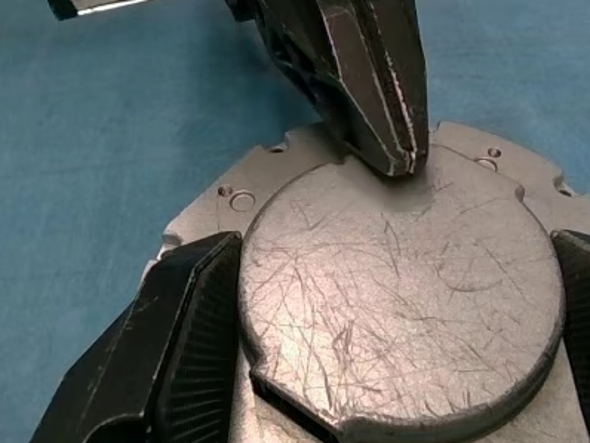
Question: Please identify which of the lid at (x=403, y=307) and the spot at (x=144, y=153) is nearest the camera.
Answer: I'd say the lid at (x=403, y=307).

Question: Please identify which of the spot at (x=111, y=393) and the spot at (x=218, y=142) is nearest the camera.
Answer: I'd say the spot at (x=111, y=393).

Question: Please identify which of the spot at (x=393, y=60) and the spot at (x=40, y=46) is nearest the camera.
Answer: I'd say the spot at (x=393, y=60).

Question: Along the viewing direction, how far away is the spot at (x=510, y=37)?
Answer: About 21.2 centimetres.

